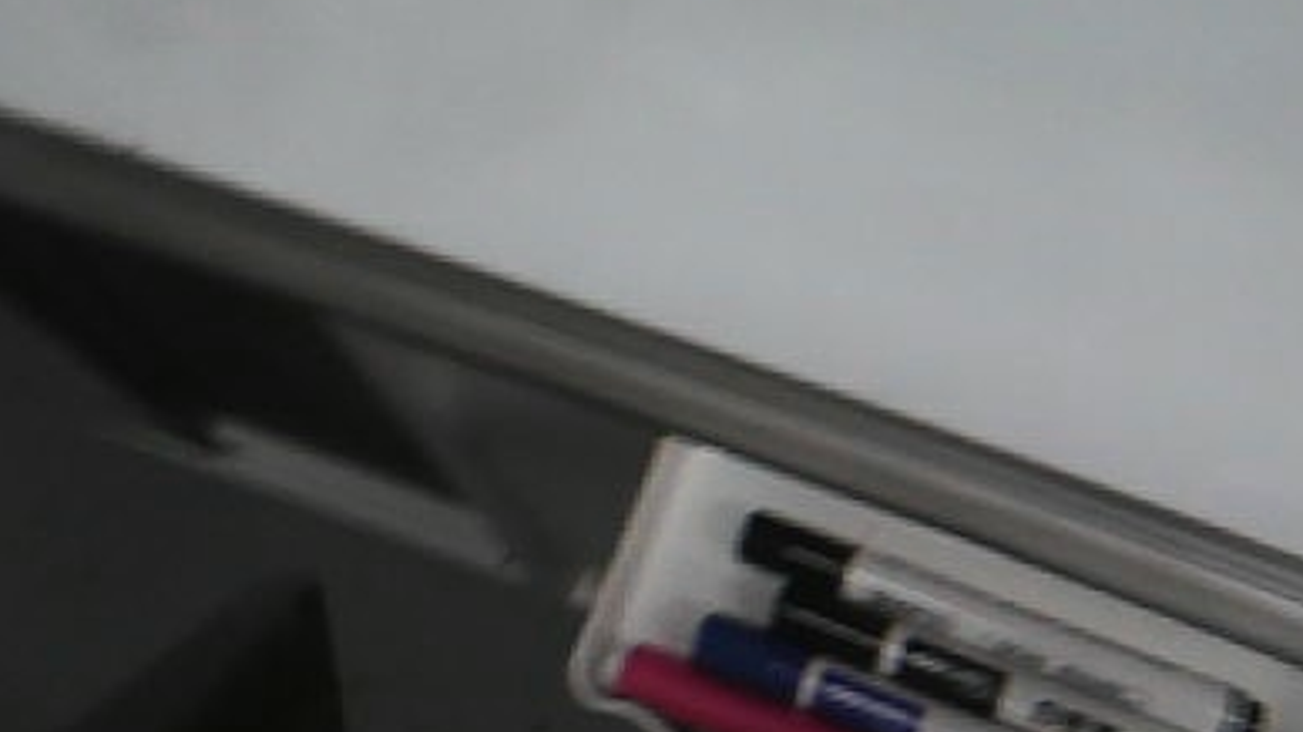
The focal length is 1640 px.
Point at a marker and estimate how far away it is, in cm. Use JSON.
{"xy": [1012, 636], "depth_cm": 43.2}
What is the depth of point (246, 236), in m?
0.33
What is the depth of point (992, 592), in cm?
43.7
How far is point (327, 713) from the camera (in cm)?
10.1
